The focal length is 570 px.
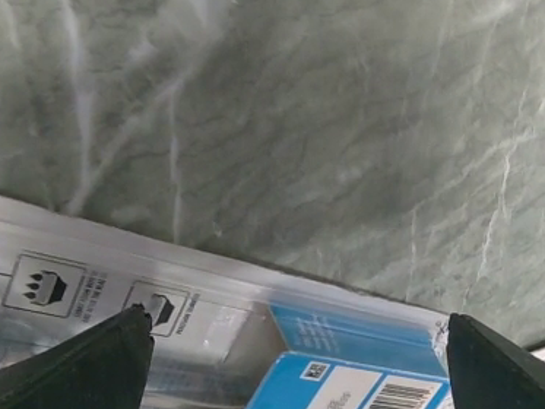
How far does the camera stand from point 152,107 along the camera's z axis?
0.451 ft

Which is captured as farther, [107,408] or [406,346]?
[406,346]

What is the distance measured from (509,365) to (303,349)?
0.231 feet

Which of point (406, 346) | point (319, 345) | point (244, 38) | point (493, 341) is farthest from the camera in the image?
point (406, 346)

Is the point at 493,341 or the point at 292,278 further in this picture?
the point at 292,278

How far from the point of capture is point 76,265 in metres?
0.148

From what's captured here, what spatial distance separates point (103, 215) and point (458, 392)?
9.8 centimetres

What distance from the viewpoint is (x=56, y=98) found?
131mm

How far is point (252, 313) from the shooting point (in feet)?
0.555

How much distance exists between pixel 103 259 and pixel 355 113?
7.6 centimetres

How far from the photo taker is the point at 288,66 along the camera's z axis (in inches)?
5.60

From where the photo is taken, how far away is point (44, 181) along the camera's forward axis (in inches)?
5.45

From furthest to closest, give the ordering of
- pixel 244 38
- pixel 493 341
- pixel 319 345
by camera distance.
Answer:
pixel 319 345 → pixel 244 38 → pixel 493 341

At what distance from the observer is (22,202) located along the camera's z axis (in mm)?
138

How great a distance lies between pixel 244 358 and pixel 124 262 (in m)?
0.048

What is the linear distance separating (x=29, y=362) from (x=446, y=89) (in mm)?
122

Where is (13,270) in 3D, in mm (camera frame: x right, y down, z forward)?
(-63, 17, 144)

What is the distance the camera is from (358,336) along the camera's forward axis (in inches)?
6.93

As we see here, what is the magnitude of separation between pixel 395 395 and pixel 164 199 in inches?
3.78

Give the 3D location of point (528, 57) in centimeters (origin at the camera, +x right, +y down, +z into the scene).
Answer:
(7.3, -4.2, 16.0)

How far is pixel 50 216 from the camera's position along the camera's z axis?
0.141 metres

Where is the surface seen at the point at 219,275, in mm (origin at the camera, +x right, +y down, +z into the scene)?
(-15, 20, 162)

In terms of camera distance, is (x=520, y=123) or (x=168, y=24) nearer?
(x=168, y=24)
